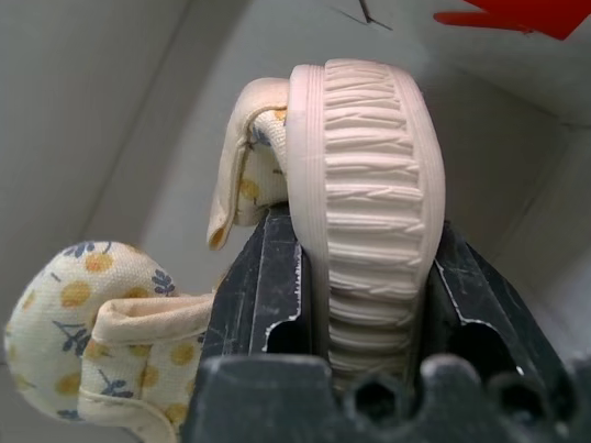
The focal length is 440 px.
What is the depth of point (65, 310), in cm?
9.2
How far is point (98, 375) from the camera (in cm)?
9.5
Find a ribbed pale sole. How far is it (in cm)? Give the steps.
Position in the image: (365, 178)
Opposite edges: (294, 228), (443, 212)
Size in the image = √((443 − 294)² + (228 − 212)²) = 150 px
True size ≈ 2.3 cm
Depth = focal length × true size / size in the image = 440 × 2.3 / 150 = 6.7 cm
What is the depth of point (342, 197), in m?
0.065
